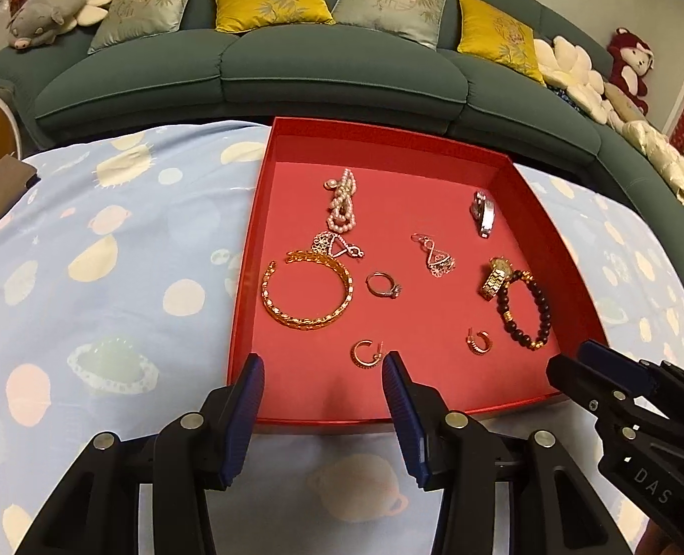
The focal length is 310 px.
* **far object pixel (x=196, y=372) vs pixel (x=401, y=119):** pixel (x=401, y=119)
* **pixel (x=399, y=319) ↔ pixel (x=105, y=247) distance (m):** 0.219
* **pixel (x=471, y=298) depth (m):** 0.220
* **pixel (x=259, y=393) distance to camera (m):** 0.108
